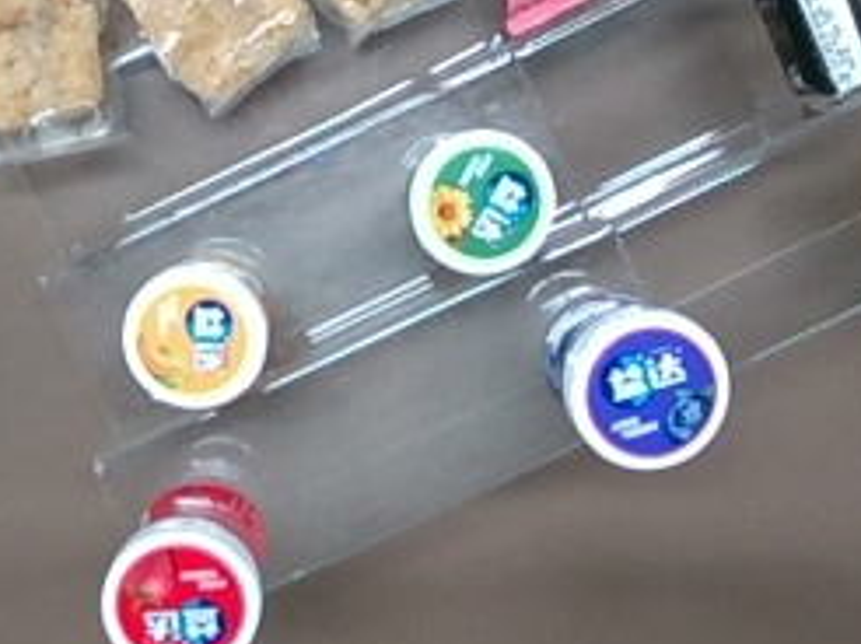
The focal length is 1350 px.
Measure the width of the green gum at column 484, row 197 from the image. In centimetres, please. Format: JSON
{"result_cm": 5.6}

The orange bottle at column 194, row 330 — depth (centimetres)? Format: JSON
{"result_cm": 51.7}

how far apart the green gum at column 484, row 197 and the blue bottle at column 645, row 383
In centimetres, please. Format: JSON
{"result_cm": 10.2}

